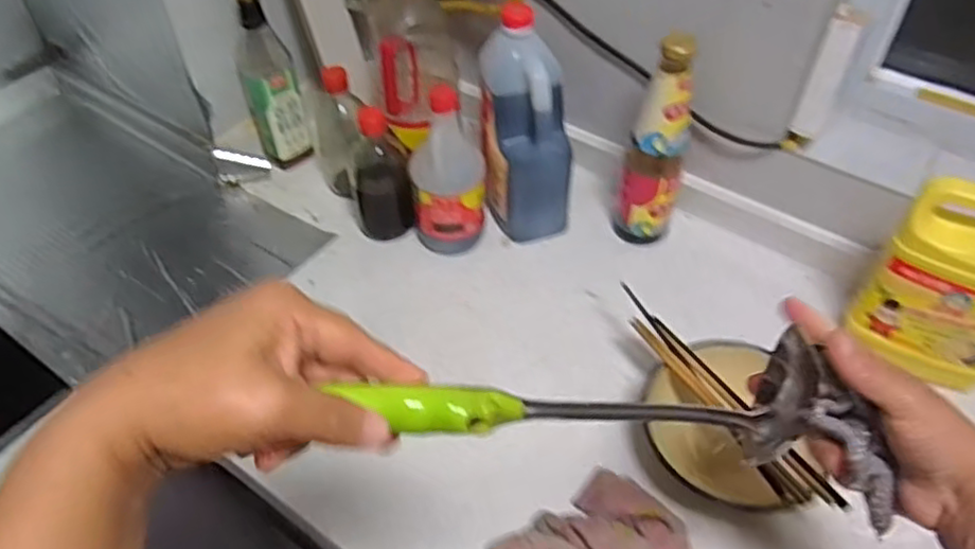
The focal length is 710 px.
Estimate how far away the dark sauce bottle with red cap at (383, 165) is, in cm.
86.3
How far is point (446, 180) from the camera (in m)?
0.80
